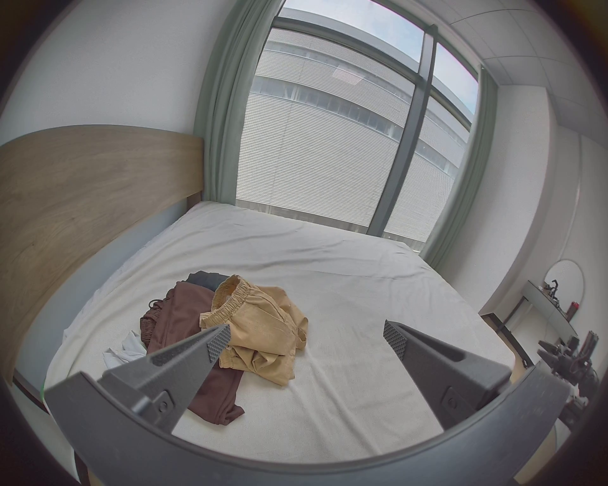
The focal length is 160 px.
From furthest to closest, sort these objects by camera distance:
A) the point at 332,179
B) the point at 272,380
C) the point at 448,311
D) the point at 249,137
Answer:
the point at 332,179 → the point at 249,137 → the point at 448,311 → the point at 272,380

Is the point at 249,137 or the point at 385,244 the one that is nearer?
the point at 249,137

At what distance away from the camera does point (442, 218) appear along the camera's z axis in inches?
57.58

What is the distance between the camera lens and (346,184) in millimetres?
1420

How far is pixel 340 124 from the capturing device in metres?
1.161

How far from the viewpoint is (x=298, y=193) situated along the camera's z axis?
54.57 inches

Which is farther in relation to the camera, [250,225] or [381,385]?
[250,225]

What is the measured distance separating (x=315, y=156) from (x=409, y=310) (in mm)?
1266

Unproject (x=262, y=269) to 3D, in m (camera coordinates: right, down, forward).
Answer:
(-0.166, 0.109, 0.654)

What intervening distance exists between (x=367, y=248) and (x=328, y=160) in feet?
2.609

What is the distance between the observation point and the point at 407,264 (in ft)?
3.669

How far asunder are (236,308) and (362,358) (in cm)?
39.0

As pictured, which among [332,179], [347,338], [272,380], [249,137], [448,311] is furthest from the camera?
[332,179]

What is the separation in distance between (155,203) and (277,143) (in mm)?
969

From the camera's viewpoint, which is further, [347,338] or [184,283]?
[347,338]

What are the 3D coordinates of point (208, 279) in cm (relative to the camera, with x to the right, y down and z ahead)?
(-29.0, 11.2, 45.3)

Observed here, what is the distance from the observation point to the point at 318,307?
56.1 centimetres

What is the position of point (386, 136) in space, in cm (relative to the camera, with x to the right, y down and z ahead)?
(76.1, -98.0, 124.2)

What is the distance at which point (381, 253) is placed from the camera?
116.3cm

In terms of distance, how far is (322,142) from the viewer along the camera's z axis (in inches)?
48.06

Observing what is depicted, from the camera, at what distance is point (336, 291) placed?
655 millimetres

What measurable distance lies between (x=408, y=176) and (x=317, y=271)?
134.7cm

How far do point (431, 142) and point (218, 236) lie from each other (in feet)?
6.545
